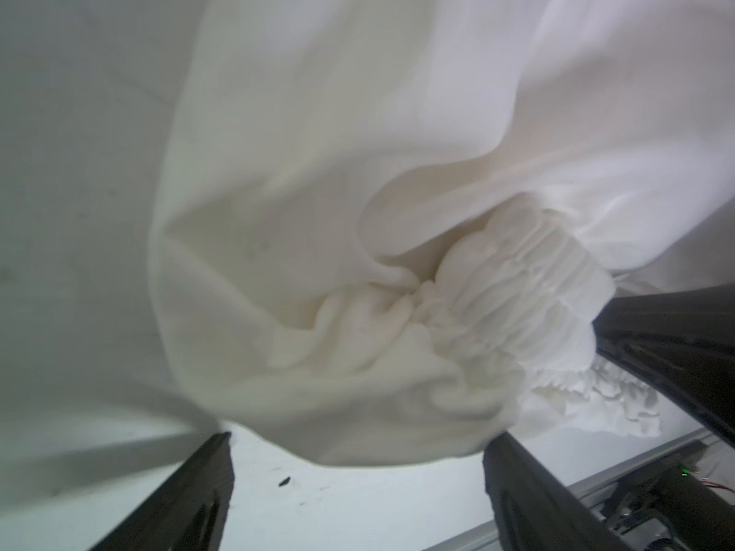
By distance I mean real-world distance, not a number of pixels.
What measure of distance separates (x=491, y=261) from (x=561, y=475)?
0.815 ft

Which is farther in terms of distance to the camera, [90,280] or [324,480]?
[324,480]

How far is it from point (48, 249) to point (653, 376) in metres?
0.196

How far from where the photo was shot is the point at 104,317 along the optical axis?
7.1 centimetres

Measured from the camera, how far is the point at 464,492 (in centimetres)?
18.3

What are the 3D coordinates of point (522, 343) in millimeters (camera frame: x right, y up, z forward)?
(43, -18, 87)

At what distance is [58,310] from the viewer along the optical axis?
0.219ft

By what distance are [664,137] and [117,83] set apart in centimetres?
13.5

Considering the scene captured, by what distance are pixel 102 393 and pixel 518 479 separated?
0.106 meters

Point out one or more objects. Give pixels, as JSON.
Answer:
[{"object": "white shorts", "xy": [308, 190]}]

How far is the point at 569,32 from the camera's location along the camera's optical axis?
0.070m

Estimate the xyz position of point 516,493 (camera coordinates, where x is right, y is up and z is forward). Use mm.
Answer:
(37, -51, 79)

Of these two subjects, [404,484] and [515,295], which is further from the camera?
[404,484]

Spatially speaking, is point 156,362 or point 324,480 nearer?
point 156,362

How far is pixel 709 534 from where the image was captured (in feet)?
1.058

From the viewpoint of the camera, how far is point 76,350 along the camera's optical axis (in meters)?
0.071

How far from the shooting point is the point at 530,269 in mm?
85

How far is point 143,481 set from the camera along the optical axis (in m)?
0.092
